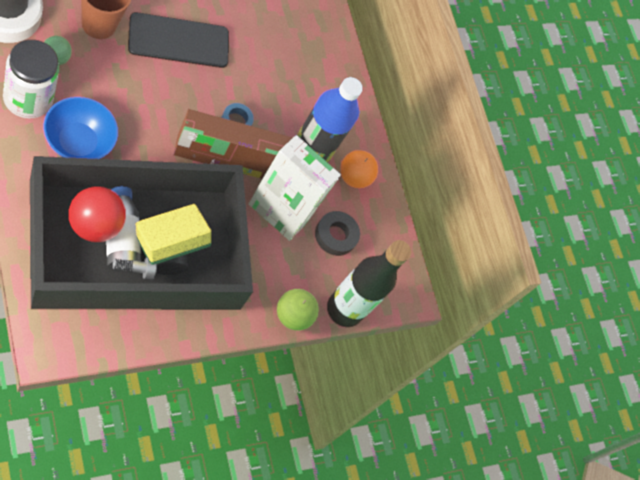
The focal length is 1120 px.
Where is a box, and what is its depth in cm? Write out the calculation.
Location: (293, 187)
Edge pixels: (270, 167), (315, 208)
Apparent size = √((315 - 270)² + (208 - 167)²) = 61 px
Real size ≈ 8.8 cm
Depth = focal length · real size / apparent size = 1120 · 8.8 / 61 = 161.6 cm
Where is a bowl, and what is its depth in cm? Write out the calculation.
Location: (80, 128)
Edge pixels: (44, 125), (117, 129)
Apparent size = √((117 - 44)² + (129 - 125)²) = 73 px
Real size ≈ 10.5 cm
Depth = focal length · real size / apparent size = 1120 · 10.5 / 73 = 161.1 cm
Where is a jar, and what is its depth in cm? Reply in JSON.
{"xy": [30, 78], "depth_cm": 157.3}
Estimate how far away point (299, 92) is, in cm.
183.7
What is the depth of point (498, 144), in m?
3.07
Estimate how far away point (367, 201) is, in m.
1.79
